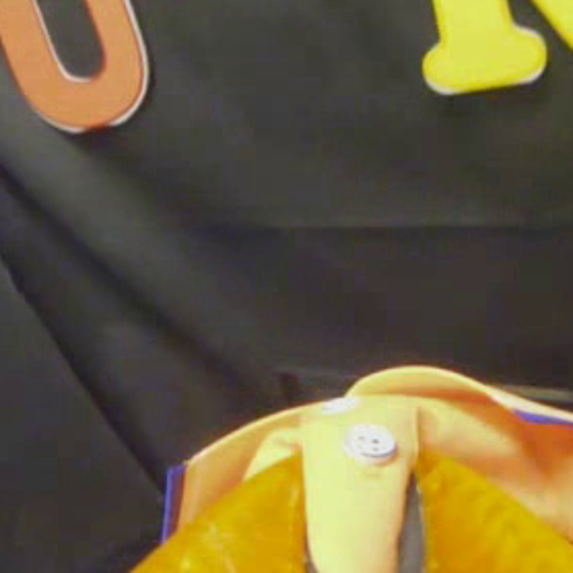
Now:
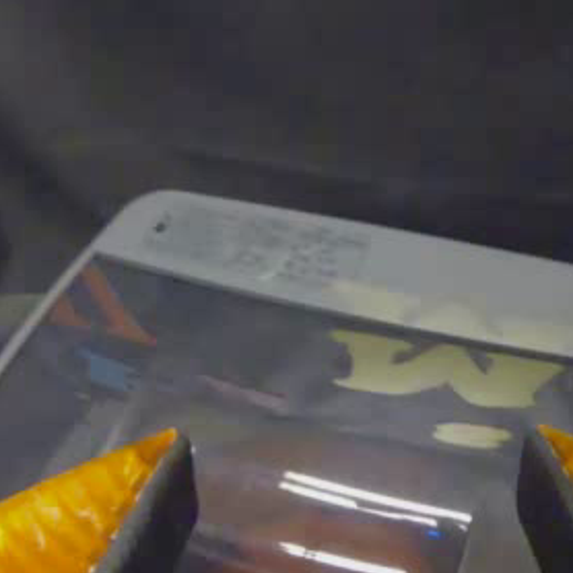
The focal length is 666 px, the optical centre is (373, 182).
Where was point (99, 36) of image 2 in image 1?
[324, 324]
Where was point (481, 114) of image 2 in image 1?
out of view
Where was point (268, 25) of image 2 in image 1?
[451, 317]
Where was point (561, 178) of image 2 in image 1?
out of view
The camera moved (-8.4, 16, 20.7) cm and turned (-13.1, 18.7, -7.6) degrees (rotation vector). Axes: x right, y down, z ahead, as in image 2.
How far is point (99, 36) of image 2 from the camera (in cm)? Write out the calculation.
Same point in image 1: (324, 324)
Lens distortion: too large to triangulate
Estimated depth ≈ 60.8 cm
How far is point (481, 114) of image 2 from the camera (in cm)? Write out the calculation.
Same point in image 1: out of view, so can't triangulate
Estimated depth ≈ 61.1 cm
